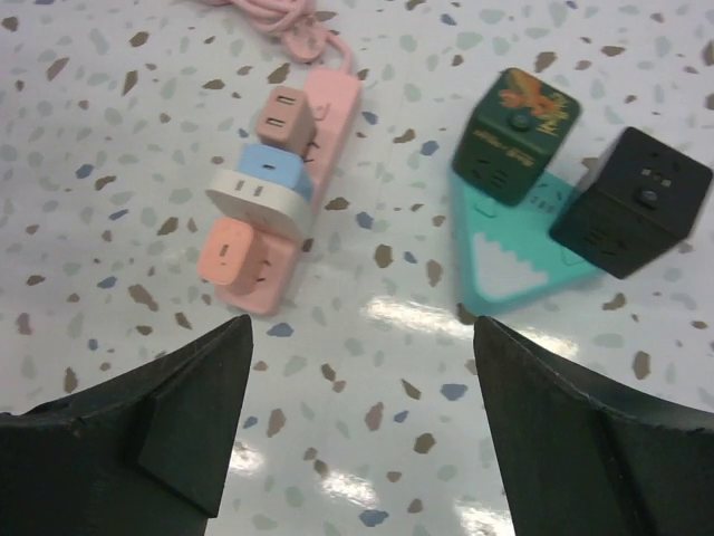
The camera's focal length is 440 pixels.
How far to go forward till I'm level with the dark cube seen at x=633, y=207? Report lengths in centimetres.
10.2
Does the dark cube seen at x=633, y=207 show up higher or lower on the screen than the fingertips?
higher
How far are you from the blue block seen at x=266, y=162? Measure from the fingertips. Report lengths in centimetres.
17.8
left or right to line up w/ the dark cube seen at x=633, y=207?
right
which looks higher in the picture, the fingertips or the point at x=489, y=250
the point at x=489, y=250
